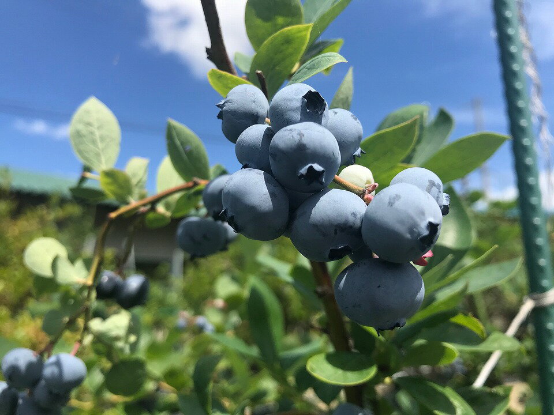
The distance from the camera to the green leaf seen at (483, 278) minus the distance to the cluster of blueberries seen at (321, 208) comes out to 6 centimetres.
In this image, the depth of the oval green leaf seen at (464, 155) is roughly 14 centimetres.
Judging by eye, the blueberry seen at (380, 292) is 10 centimetres from the camera.
The camera is separated from the point at (535, 231) by 16 centimetres.
Going straight from the green leaf seen at (483, 278) to the oval green leaf seen at (464, 155) covers 4 centimetres.
The point at (500, 7) is farther from the camera than the point at (426, 206) by 6 centimetres.
